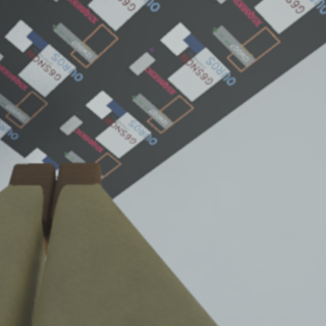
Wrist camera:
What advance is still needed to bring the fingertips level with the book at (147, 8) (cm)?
12.4 cm.
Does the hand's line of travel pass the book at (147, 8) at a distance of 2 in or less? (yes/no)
yes
